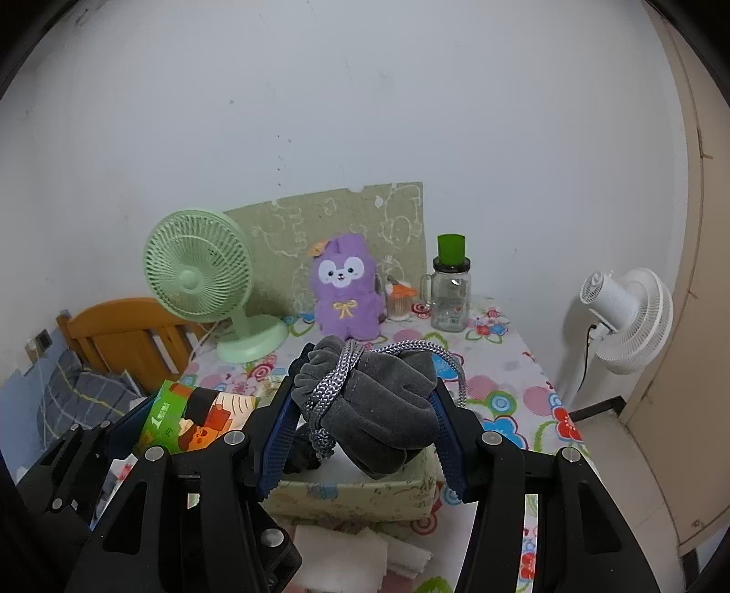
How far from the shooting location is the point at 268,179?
1.760ft

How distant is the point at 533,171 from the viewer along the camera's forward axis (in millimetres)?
502

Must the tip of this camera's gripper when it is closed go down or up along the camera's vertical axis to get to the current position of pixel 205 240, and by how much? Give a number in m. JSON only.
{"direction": "up", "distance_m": 0.148}

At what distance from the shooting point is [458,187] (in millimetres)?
539

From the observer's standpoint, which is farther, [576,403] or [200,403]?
[576,403]

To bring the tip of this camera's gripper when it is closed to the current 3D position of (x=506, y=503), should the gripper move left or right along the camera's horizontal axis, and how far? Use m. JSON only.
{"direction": "right", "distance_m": 0.033}

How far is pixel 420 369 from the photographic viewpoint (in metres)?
0.105

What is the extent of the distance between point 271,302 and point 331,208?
0.278m

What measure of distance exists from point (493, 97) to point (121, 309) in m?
1.177

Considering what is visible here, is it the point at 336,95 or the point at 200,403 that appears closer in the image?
the point at 200,403

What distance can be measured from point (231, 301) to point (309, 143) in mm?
353

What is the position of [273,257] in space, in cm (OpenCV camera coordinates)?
(-20.7, -12.9, 62.4)

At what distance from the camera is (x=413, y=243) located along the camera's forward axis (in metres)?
0.605

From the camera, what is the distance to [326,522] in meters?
0.248

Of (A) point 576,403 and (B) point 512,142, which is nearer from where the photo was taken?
(B) point 512,142

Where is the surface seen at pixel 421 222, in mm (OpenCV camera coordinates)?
(127, -195, 582)

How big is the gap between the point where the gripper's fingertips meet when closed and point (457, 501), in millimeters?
240

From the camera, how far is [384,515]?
225 mm

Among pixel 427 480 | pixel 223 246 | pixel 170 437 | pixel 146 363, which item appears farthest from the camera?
pixel 146 363

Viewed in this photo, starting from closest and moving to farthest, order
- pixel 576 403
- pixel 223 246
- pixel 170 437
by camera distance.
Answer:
pixel 170 437 < pixel 223 246 < pixel 576 403

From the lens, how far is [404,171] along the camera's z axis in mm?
529

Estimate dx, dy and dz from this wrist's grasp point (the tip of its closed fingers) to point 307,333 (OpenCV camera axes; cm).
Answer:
(-12.2, 0.9, 47.9)

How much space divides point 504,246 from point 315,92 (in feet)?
1.796

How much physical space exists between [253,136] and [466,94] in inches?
18.31

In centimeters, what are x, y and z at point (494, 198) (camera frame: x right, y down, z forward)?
(29.6, -25.6, 54.4)

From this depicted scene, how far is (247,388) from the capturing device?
1.529 ft

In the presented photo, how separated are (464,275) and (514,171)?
11.66 inches
